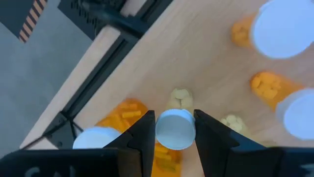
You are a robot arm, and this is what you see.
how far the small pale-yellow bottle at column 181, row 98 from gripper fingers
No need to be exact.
Close to 48 mm.
